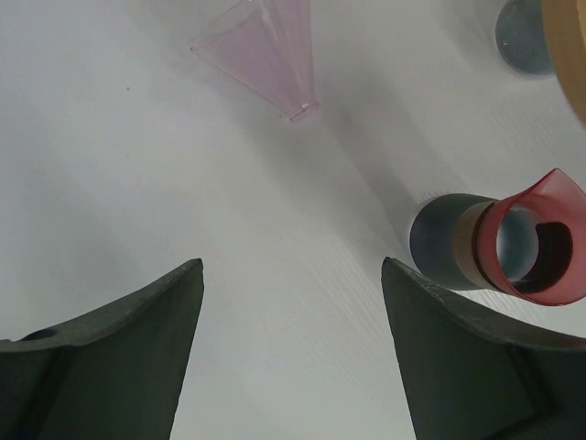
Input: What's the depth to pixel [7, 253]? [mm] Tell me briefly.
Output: Pixel [7, 253] sits about 334 millimeters away.
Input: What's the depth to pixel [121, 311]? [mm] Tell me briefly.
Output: Pixel [121, 311] sits about 90 millimeters away.
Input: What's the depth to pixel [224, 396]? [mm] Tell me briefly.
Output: Pixel [224, 396] sits about 333 millimeters away.
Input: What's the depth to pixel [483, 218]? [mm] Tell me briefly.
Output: Pixel [483, 218] sits about 232 millimeters away.
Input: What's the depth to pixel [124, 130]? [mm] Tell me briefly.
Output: Pixel [124, 130] sits about 340 millimeters away.
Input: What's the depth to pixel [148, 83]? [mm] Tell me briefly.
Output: Pixel [148, 83] sits about 342 millimeters away.
